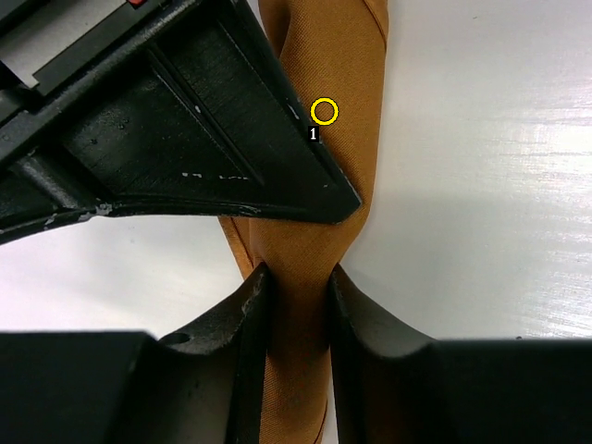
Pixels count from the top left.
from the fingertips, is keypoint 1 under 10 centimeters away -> Yes
